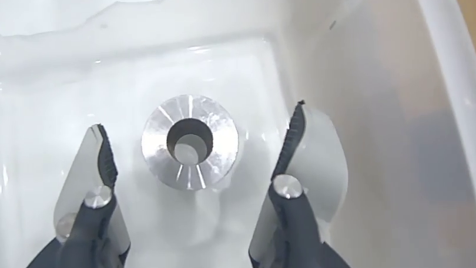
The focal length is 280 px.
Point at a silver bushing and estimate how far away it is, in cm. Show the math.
Position in the image: (190, 138)
Edge pixels: (156, 108), (223, 176)
Apparent size = sqrt((223 - 156)**2 + (176 - 108)**2) = 95 px
Actual size ~ 3.8 cm
Distance from the camera = focal length * actual size / apparent size = 280 * 3.8 / 95 = 11.2 cm
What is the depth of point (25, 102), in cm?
16.3
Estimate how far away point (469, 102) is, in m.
0.066
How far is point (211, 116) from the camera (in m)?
0.112
